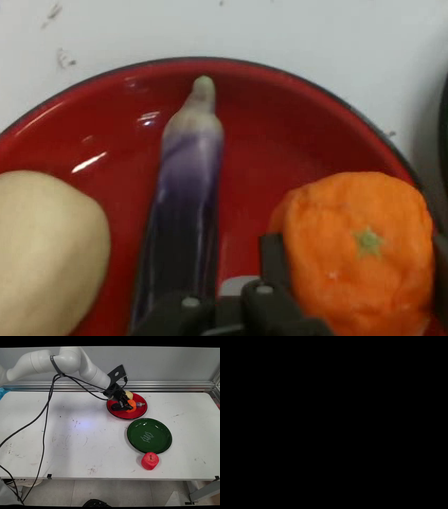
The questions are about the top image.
lens-to-orange at [360, 252] distance (mm): 166
lens-to-purple eggplant at [184, 206] distance (mm): 289
lens-to-red plate at [258, 126] distance (mm): 323
lens-to-pale potato at [9, 269] distance (mm): 261
lens-to-spot at [144, 331] distance (mm): 124
lens-to-spot at [392, 13] distance (mm): 352
estimated depth of the spot at [422, 287] (mm): 164
camera-to-spot at [139, 39] distance (mm): 373
